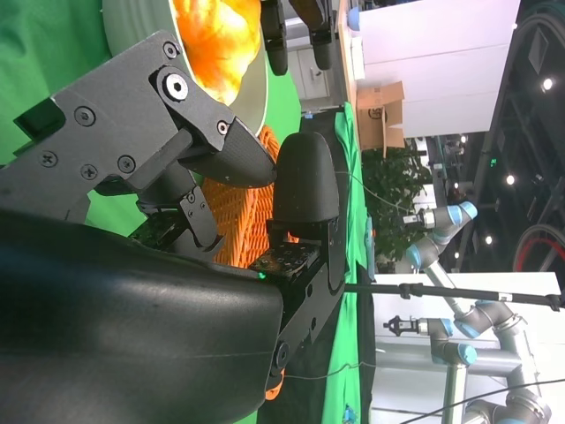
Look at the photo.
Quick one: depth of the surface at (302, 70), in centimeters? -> 234.1 centimeters
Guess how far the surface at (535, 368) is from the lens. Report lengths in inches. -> 58.7 inches
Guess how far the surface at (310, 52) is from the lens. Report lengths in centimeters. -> 224.4 centimeters
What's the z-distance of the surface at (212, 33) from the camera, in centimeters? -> 26.9 centimeters
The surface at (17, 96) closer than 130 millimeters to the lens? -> no
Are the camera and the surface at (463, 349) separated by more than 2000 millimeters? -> no
